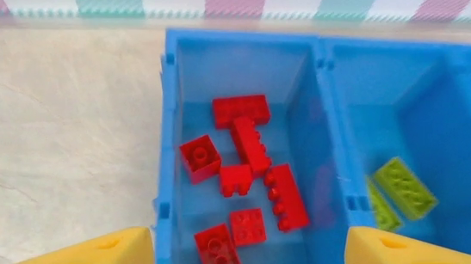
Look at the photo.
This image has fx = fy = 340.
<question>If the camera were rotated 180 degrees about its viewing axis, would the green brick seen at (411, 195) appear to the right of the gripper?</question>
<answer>no</answer>
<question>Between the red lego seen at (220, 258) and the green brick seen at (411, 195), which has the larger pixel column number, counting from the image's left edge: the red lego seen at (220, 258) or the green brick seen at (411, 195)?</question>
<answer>the green brick</answer>
